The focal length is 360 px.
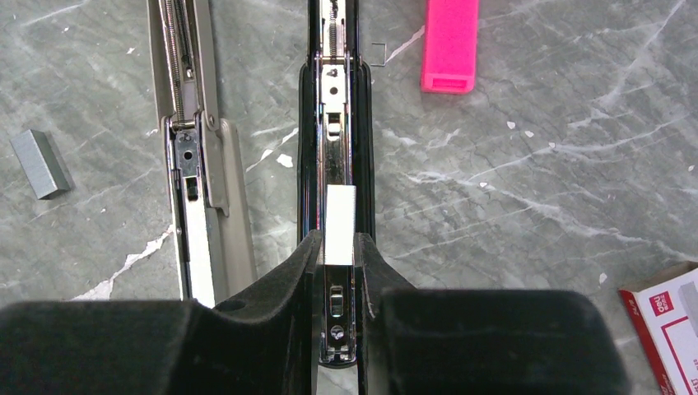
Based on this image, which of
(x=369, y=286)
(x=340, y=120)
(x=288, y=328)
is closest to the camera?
(x=288, y=328)

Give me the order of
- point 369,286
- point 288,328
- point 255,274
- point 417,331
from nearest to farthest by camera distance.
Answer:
point 417,331
point 288,328
point 369,286
point 255,274

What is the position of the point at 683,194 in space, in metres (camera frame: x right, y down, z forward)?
(0.173, -0.001, 0.187)

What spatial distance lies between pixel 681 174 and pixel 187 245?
25.3 centimetres

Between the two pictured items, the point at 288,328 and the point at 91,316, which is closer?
the point at 91,316

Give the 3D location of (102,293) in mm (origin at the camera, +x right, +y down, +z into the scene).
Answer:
(-135, 52, 188)

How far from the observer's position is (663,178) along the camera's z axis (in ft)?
0.614

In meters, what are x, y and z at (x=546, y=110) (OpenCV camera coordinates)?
(0.102, -0.045, 0.190)

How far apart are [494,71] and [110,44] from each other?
210 mm

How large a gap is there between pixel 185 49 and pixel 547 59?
187 mm

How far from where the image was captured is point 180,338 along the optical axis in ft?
0.106

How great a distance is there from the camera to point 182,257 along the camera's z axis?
0.532 feet

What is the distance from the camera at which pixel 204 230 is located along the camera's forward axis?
6.41 inches

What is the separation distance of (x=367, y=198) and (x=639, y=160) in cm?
14.7

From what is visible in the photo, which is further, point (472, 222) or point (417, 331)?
point (472, 222)

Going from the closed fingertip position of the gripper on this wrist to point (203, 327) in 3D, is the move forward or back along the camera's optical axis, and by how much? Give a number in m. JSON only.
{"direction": "back", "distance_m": 0.112}

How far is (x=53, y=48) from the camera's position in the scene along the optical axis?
0.638ft

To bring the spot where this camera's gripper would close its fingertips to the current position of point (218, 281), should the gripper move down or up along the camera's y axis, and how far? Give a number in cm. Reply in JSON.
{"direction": "down", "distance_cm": 2.1}

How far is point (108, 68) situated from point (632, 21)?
28.6cm

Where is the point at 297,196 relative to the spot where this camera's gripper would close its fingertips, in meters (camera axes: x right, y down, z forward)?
(-0.025, -0.018, 0.040)

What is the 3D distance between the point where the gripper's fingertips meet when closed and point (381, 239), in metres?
0.043

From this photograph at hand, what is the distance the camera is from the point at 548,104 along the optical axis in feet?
0.622

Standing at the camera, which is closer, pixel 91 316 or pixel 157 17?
pixel 91 316

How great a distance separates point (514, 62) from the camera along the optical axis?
191 millimetres

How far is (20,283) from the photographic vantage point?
18.9 cm

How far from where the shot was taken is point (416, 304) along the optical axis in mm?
34

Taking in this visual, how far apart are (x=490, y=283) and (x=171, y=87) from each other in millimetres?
186
